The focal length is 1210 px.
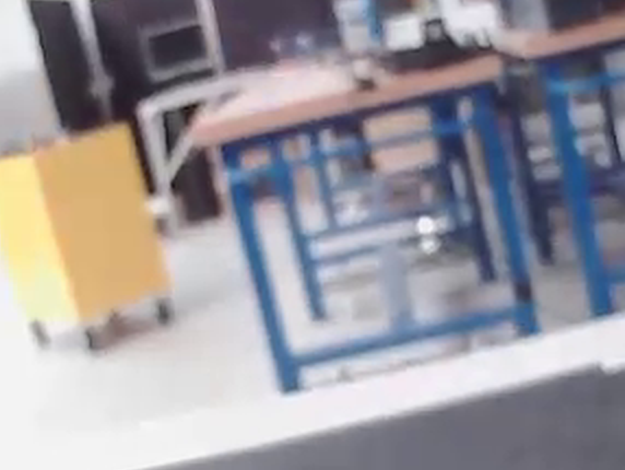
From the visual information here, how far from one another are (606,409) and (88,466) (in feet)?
1.545

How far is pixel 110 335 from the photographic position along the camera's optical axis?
528.8 cm

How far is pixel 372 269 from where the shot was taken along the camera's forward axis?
524.2 centimetres

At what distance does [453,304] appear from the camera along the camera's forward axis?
4.364 meters

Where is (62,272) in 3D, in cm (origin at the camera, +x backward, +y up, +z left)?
(-504.2, -15.9, 106.3)

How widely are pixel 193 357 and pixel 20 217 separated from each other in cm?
109.7

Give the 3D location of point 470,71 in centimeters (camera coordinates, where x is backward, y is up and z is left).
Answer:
(-308.3, 42.4, -40.9)

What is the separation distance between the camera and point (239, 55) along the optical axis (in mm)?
6619

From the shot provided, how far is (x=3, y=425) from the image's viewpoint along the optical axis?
4.282 metres

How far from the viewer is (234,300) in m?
5.416

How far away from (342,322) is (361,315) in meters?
0.080

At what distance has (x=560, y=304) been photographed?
13.169ft

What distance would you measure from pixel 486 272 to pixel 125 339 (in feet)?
5.284

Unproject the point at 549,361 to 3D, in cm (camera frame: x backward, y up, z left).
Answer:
(-104.1, -11.2, -20.8)

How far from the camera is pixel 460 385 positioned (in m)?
1.045

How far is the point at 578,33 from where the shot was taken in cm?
302.1

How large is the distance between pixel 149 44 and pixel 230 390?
363.8cm
